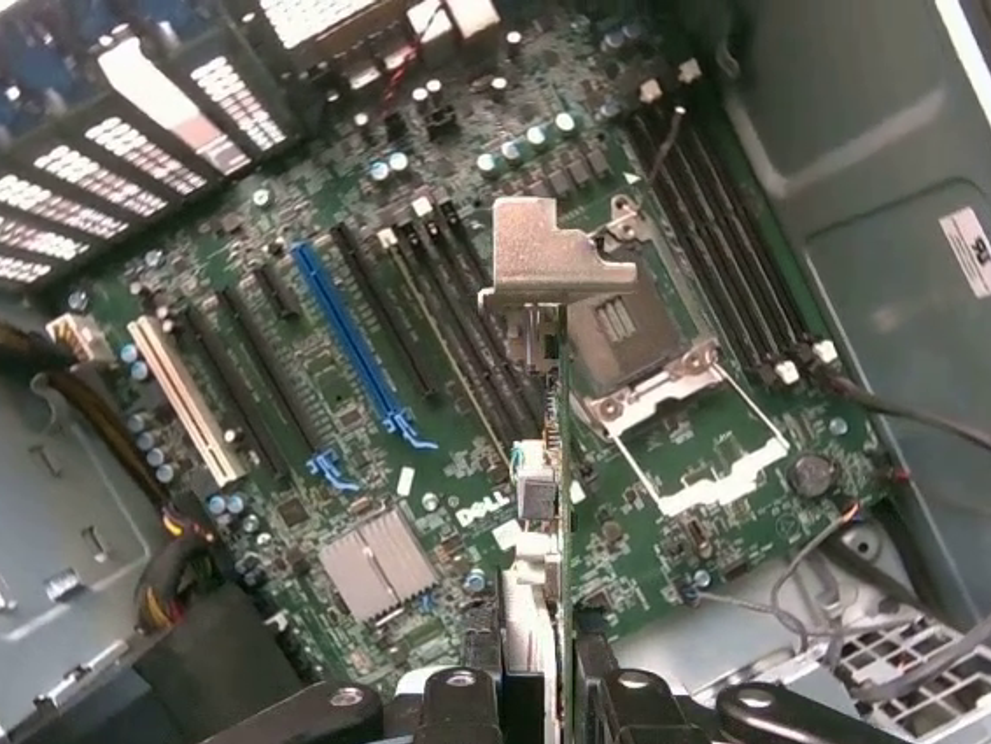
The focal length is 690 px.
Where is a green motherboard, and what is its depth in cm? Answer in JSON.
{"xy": [387, 196], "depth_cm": 32.5}
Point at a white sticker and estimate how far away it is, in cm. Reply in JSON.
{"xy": [972, 245], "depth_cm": 22.7}
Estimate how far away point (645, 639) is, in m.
0.363
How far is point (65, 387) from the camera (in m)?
0.299
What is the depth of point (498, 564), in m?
0.342
